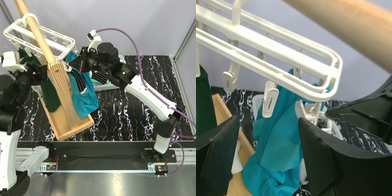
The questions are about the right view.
Align with the teal cloth at (278, 139): left or right?
right
How far ahead, along the approach direction, is the green garment at (201, 98) from the gripper fingers in millimetres?
98
how far sideways is the green garment at (201, 98) from the tool tip
(in millimetres) Positive means right.
-120
